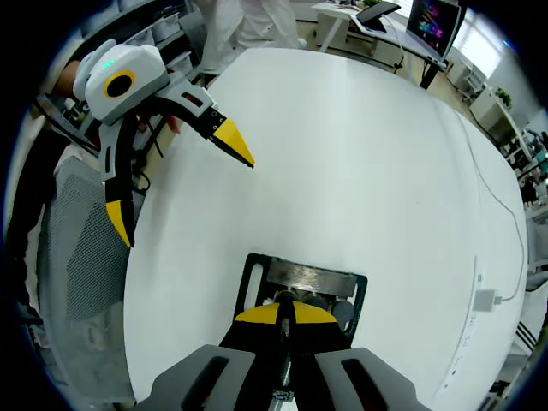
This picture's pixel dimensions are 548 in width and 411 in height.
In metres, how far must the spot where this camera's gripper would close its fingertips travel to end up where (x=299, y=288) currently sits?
0.020

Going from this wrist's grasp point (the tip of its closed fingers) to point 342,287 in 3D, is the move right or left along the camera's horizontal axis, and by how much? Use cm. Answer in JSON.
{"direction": "right", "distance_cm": 4.8}

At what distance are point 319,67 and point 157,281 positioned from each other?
1.619 feet

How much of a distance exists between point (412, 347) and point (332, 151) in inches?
11.78

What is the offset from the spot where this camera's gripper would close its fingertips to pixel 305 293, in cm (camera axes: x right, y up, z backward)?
(1.5, -0.1, -1.5)

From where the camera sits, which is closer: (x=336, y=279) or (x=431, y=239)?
(x=336, y=279)

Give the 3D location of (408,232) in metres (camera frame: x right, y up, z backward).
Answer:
(0.166, -0.020, -0.195)

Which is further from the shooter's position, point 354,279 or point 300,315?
point 354,279

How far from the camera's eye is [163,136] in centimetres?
116.2

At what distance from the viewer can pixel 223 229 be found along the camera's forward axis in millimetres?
201

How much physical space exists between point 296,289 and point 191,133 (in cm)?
27.3

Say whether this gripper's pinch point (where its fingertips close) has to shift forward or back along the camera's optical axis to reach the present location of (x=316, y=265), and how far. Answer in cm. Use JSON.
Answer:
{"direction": "forward", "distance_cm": 6.3}

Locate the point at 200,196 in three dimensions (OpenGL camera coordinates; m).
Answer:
(-0.103, 0.026, -0.214)

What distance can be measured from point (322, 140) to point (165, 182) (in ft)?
0.761

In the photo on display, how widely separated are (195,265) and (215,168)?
5.00 inches

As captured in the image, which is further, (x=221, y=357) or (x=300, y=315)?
(x=300, y=315)

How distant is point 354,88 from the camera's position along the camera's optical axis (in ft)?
0.891

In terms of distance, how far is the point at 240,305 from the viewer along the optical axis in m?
0.174

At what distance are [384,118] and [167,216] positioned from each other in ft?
1.233

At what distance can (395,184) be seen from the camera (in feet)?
0.701

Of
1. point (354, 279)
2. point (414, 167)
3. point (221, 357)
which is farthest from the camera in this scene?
point (414, 167)

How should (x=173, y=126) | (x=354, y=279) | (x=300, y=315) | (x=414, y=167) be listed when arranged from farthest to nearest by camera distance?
(x=414, y=167), (x=173, y=126), (x=354, y=279), (x=300, y=315)

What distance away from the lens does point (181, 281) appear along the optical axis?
18.5cm

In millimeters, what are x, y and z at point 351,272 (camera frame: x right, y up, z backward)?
(77, -62, -185)

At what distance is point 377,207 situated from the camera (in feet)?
0.673

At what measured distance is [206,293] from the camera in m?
0.182

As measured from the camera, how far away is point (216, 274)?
188 millimetres
